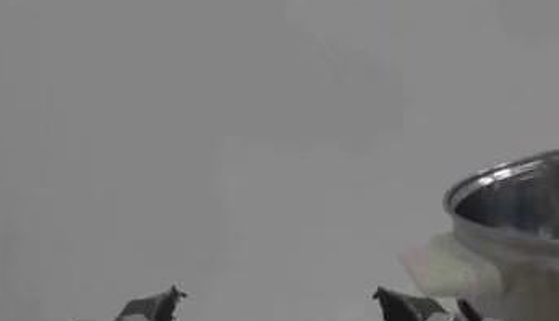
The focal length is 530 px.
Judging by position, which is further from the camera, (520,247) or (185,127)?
(185,127)

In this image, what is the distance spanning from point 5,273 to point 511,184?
22.14 inches

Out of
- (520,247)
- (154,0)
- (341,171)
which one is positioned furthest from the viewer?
(341,171)

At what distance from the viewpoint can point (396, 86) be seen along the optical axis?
2.131 feet

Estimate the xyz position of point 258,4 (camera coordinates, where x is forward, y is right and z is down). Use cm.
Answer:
(61.1, -2.5, -17.7)

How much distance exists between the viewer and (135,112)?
0.61 metres

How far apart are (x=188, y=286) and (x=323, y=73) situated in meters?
0.31

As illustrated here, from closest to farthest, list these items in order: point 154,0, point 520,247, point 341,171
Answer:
point 520,247
point 154,0
point 341,171

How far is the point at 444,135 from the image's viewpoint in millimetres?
668

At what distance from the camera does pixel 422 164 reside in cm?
67.1

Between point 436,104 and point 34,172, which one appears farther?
point 436,104

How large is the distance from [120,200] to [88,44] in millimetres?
183

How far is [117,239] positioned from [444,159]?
0.41m

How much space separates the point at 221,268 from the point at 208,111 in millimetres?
196

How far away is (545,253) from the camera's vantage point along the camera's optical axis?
28.4 centimetres

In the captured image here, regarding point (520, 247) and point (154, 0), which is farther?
point (154, 0)

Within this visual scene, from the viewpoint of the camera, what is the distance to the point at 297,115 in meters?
0.64

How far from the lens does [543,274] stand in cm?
28.8

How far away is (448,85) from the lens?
65.7 centimetres

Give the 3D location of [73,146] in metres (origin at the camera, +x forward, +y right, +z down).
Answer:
(0.608, -0.240, -0.016)

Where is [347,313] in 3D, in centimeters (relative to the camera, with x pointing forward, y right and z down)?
(69.4, 8.8, 19.9)

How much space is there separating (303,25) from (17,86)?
0.33 meters

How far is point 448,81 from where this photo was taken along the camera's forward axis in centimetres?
65.7
